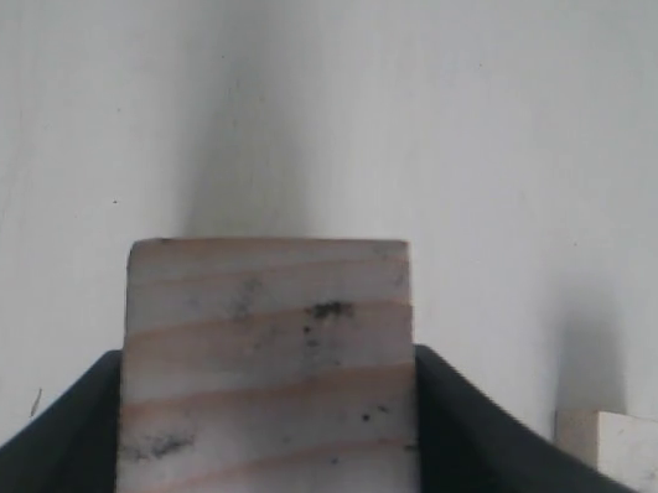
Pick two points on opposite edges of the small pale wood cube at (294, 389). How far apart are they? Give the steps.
Physical span ~ 4.7 cm
Edges: (121, 392), (415, 388)
Span in the image = sqrt((415 - 121)**2 + (392 - 388)**2) = 294 px
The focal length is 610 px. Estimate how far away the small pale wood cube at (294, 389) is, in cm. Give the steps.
Depth = focal length * physical span / span in the image = 610 * 4.7 / 294 = 9.8 cm
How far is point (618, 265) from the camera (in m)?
0.352
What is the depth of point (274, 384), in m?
0.098
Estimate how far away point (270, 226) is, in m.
0.344
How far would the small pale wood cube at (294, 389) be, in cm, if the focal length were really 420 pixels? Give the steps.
Depth = focal length * physical span / span in the image = 420 * 4.7 / 294 = 6.7 cm
